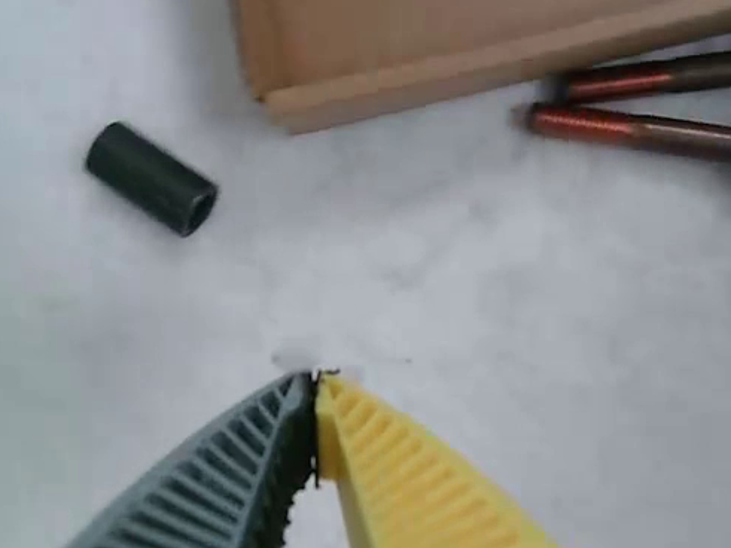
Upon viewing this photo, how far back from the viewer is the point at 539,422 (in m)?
0.206

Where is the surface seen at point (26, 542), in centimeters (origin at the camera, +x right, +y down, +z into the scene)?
(-11.3, 8.9, 22.3)

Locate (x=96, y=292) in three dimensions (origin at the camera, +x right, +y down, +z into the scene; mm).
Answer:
(-88, 6, 218)

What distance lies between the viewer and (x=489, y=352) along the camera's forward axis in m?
0.206

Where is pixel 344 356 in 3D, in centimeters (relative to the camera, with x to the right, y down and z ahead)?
(-0.7, 2.6, 21.1)

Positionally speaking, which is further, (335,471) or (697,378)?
(697,378)

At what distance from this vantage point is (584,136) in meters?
0.192

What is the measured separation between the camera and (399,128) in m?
0.206

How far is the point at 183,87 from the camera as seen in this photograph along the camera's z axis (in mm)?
212

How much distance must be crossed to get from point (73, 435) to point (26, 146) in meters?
0.096

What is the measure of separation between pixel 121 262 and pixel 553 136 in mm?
140

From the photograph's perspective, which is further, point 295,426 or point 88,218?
point 88,218

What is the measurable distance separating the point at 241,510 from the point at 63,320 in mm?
152

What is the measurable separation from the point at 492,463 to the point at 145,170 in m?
0.137

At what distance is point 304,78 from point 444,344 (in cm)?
9.4

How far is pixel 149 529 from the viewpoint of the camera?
89 millimetres

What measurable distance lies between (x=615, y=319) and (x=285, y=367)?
0.334 feet

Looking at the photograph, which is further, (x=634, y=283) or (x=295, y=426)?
(x=634, y=283)

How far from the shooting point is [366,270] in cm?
20.8

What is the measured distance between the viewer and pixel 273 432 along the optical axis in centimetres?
11.0

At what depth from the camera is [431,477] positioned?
10.2cm
